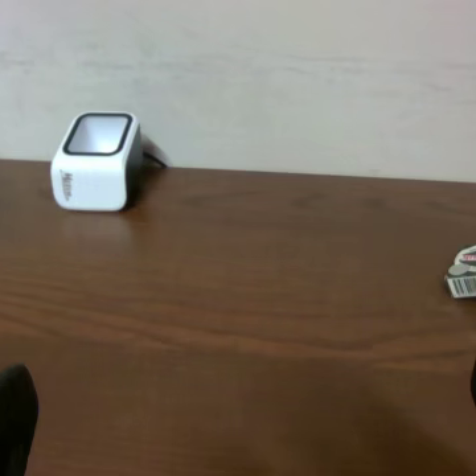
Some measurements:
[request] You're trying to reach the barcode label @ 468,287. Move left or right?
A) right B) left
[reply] A
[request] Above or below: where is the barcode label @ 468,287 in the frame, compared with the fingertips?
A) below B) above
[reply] B
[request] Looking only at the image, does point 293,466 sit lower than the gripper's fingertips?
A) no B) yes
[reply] B
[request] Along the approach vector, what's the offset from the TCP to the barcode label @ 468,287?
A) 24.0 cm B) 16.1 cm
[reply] A
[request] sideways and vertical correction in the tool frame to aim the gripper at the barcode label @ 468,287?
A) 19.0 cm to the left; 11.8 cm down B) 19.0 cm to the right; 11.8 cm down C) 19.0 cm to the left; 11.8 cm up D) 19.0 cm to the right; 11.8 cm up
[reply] B
